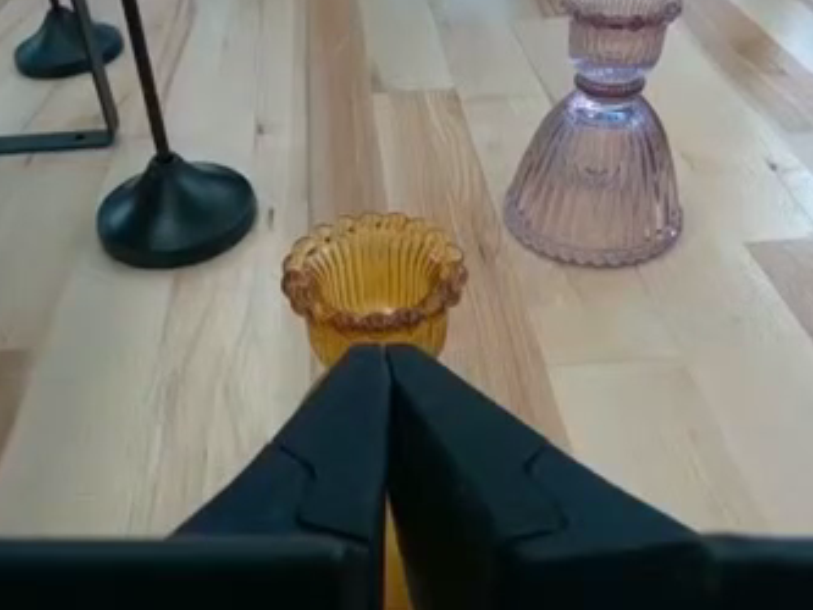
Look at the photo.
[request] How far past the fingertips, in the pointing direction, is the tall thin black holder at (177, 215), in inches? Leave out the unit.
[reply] 8.6
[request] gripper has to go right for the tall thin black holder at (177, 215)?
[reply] no
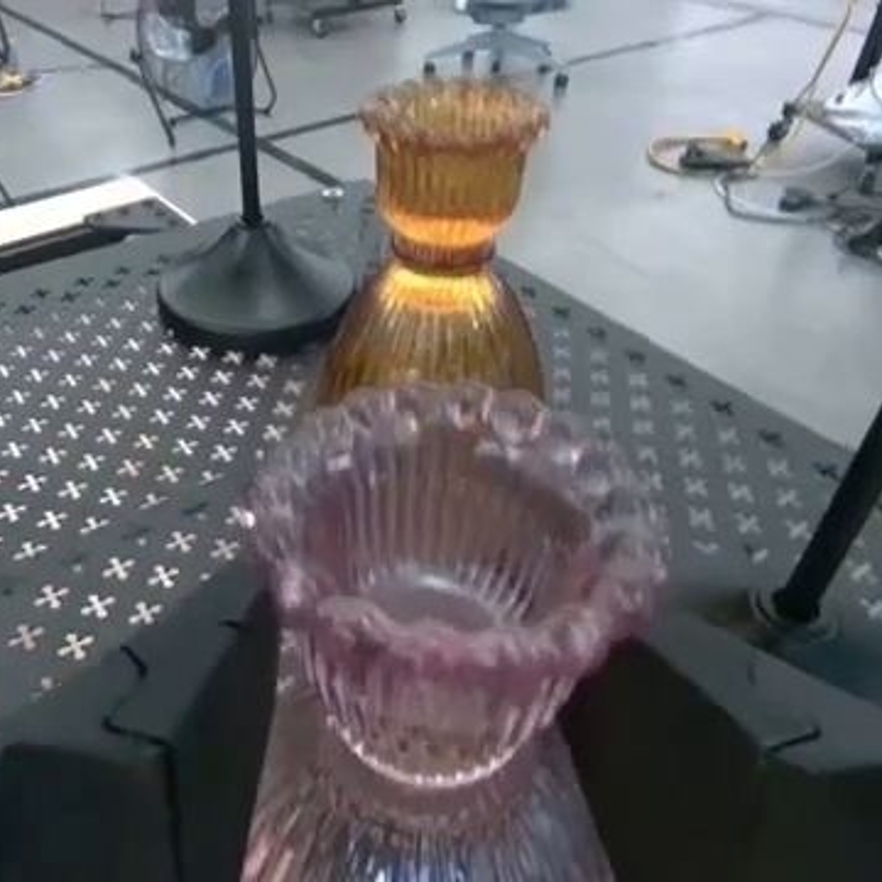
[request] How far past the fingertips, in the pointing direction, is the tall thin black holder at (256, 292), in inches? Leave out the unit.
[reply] 6.2
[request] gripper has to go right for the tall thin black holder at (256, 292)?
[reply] no
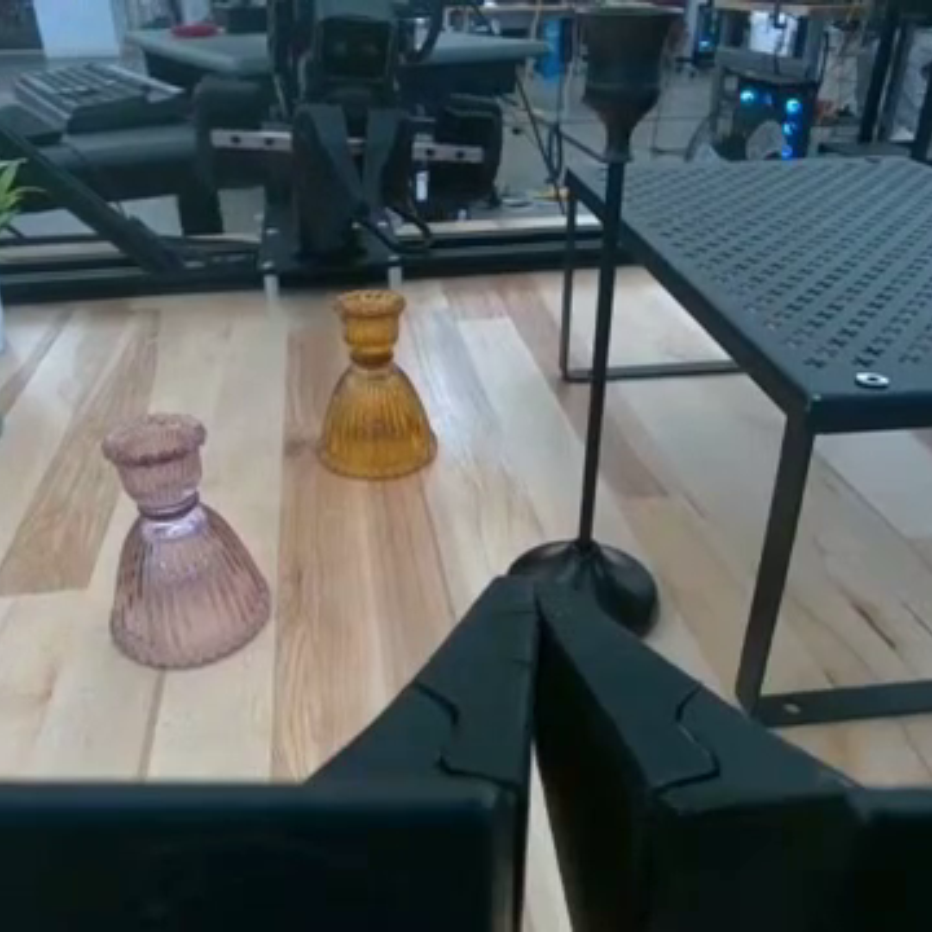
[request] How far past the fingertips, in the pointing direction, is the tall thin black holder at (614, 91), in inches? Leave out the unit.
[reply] 7.3
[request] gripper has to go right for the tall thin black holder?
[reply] yes
